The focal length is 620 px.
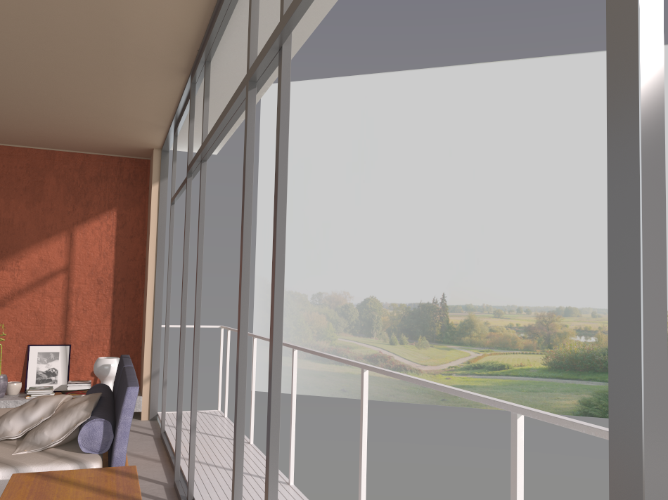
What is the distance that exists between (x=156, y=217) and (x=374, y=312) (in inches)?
672

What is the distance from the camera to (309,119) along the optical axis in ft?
83.3

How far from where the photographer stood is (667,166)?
20.8m

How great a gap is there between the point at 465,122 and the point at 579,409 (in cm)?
1098

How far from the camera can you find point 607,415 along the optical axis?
20783mm

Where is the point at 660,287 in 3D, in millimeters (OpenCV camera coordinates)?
(355, 41, 672)

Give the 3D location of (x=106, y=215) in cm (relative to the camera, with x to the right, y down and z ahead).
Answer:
(-279, -43, 770)

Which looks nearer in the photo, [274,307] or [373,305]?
[274,307]

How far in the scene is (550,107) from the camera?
73.0ft

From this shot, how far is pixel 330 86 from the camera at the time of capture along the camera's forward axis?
25215 millimetres

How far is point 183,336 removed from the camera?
15.5 feet

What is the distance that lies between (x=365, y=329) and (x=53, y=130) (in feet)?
59.7

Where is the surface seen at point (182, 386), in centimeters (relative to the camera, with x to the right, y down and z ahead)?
(-114, 103, 469)

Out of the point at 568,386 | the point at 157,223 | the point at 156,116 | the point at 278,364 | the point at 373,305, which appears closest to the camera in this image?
the point at 278,364

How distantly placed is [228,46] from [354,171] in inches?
801

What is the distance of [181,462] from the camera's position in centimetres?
508

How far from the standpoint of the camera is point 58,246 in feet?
24.6

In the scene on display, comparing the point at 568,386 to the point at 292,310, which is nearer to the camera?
the point at 568,386

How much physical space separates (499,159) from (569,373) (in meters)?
7.96

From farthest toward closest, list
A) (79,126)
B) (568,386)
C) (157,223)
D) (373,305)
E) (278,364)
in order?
(373,305) → (568,386) → (157,223) → (79,126) → (278,364)

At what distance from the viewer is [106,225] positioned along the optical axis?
25.2ft

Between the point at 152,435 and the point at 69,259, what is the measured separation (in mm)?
2506

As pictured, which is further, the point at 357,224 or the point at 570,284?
the point at 357,224
